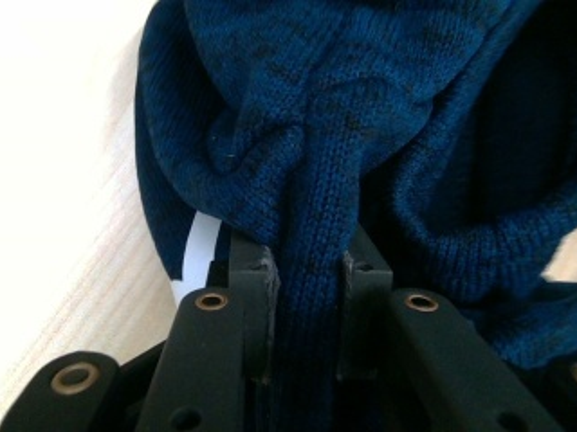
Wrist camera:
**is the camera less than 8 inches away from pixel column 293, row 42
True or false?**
True

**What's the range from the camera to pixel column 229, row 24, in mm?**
The camera is 103 millimetres from pixel column 229, row 24.

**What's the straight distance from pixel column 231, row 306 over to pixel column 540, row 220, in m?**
My estimate is 0.077 metres.

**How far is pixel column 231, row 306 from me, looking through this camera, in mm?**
Somewhere near 69 millimetres.

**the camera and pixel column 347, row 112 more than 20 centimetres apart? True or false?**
False

